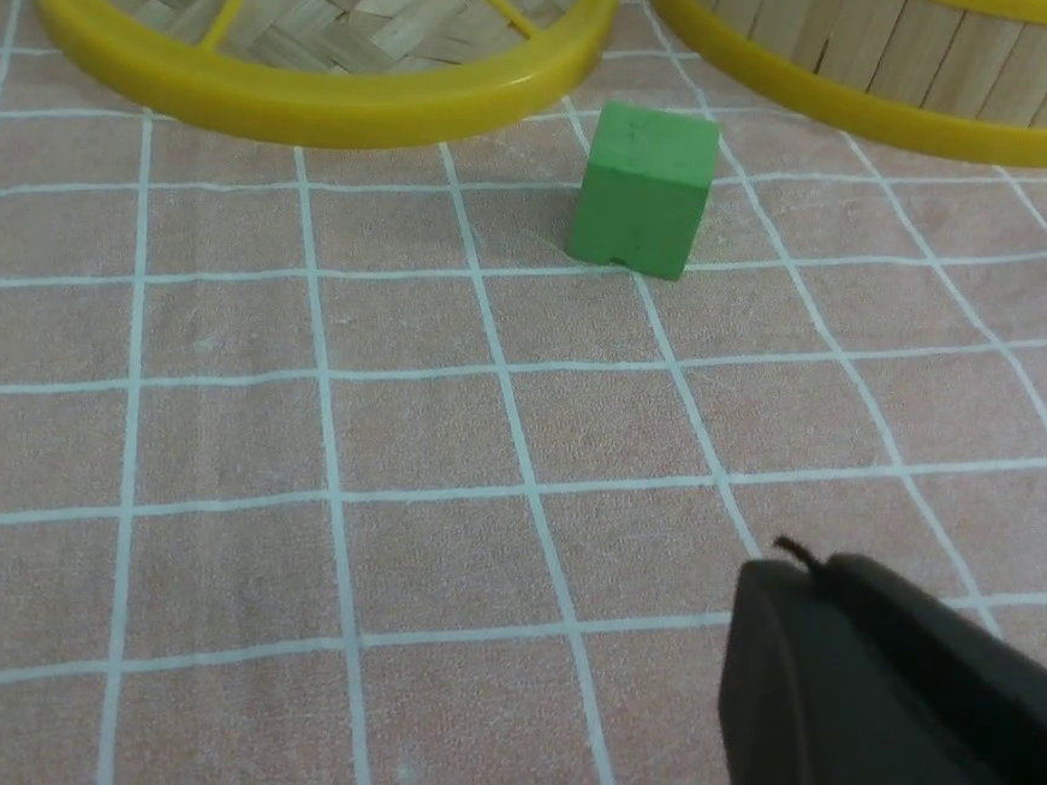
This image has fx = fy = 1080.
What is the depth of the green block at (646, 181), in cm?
31.5
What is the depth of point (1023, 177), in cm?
37.6
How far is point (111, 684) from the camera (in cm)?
22.1
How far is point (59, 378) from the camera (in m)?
0.276
